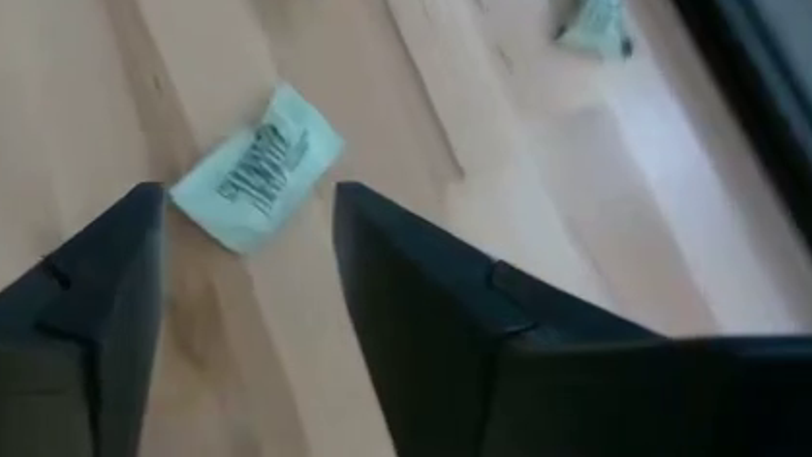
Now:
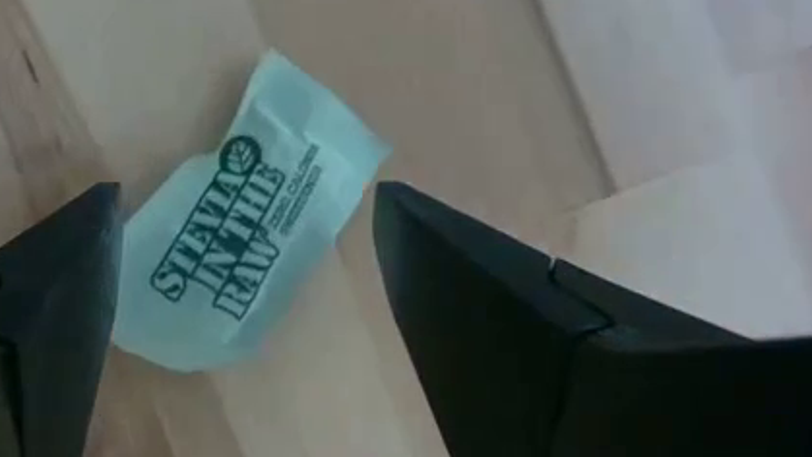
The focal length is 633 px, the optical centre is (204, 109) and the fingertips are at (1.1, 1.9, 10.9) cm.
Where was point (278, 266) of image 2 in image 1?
[287, 191]
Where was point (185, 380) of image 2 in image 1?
[232, 255]
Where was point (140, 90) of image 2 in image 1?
[215, 95]
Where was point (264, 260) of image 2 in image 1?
[280, 184]
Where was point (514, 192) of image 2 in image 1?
[411, 171]
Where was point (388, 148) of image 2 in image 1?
[344, 140]
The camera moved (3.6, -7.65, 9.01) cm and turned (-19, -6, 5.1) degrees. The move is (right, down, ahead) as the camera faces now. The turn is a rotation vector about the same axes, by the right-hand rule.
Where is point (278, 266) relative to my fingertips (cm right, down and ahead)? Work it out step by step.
Match in image 1: (287, 191)
Lens distortion: small
With the camera's turn undone = (287, 191) rotated by (19, 6, -5.1) degrees = (356, -33)
Parallax in y = -33 - 266 = -299 px
Pixels from centre = -33 - 109 = -142 px
Depth = (focal length * move down - pixels from centre * move ahead) / parallax = (633 * (-7.65) - (-142) * 9.01) / (-299) = (-4842.45 - (-1279.42)) / (-299) = -3563.03 / (-299) = 11.9 cm
Right of the camera = (x - centre x) * depth / focal length = (278 - 204) * 11.9 / 633 = 1.4 cm
Down from the camera = (y - centre y) * depth / focal length = (266 - 109) * 11.9 / 633 = 3.0 cm
From the fingertips = (right, down, depth) - fingertips = (1.4, 3.0, 11.9) - (1.1, 1.9, 10.9) = (0.3, 1.1, 1.0) cm
Would the fingertips close on that exact spot? maybe
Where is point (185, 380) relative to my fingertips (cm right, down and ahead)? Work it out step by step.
Match in image 1: (232, 255)
Lens distortion: small
With the camera's turn undone = (232, 255) rotated by (19, 6, -5.1) degrees = (302, 37)
Parallax in y = 37 - 380 = -343 px
Pixels from centre = 37 - 109 = -72 px
Depth = (focal length * move down - pixels from centre * move ahead) / parallax = (633 * (-7.65) - (-72) * 9.01) / (-343) = (-4842.45 - (-648.72)) / (-343) = -4193.73 / (-343) = 12.2 cm
Right of the camera = (x - centre x) * depth / focal length = (185 - 204) * 12.2 / 633 = -0.4 cm
Down from the camera = (y - centre y) * depth / focal length = (380 - 109) * 12.2 / 633 = 5.2 cm
From the fingertips = (right, down, depth) - fingertips = (-0.4, 5.2, 12.2) - (1.1, 1.9, 10.9) = (-1.5, 3.3, 1.3) cm
Would the fingertips close on that exact spot? no
